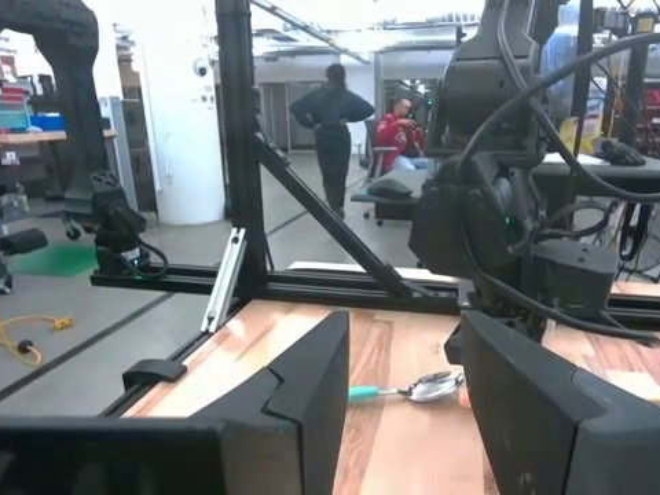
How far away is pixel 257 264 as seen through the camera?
0.662 meters

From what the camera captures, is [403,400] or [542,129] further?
[403,400]

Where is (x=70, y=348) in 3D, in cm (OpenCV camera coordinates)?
(-129.9, 50.9, 232.4)

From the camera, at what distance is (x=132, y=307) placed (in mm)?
2799

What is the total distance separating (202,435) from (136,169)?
16.786 ft

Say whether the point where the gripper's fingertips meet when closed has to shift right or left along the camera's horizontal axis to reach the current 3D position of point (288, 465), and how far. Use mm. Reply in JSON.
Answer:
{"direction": "left", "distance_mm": 24}

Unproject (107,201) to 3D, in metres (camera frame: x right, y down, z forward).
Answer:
(-0.327, -0.068, 0.682)

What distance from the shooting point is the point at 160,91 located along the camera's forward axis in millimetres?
4060

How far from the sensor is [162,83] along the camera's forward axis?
4034 millimetres

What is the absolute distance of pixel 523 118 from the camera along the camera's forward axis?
0.979ft

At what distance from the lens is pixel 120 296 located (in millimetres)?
2976

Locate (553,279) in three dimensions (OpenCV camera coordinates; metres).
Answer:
(0.172, 0.025, 0.330)

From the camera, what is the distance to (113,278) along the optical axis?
73.6 centimetres

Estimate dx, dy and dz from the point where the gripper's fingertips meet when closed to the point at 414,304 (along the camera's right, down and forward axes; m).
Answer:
(0.098, 0.059, 0.500)

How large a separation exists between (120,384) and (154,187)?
2876 mm

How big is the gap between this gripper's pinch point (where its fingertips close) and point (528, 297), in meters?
0.262

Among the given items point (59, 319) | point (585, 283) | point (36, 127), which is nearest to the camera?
point (585, 283)

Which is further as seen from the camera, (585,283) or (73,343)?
(73,343)

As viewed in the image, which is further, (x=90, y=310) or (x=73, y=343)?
(x=90, y=310)

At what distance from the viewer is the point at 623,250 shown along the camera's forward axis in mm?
1335

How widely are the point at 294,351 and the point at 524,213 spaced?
0.862 feet

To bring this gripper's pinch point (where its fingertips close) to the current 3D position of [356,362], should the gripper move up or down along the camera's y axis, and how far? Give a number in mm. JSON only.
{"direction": "down", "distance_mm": 107}

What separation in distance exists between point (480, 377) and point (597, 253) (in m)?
0.301

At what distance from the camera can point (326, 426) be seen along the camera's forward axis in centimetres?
7.4

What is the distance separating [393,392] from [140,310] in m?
2.641

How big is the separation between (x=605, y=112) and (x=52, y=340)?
2.673m

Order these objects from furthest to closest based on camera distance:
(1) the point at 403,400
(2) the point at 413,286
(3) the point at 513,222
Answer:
(2) the point at 413,286, (1) the point at 403,400, (3) the point at 513,222
